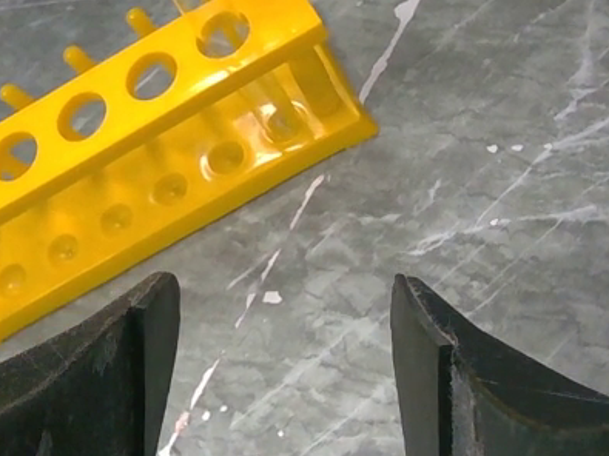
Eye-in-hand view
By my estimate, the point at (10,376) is 9 cm from the camera.
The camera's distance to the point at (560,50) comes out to 31 cm.
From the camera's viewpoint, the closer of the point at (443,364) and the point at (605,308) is the point at (443,364).
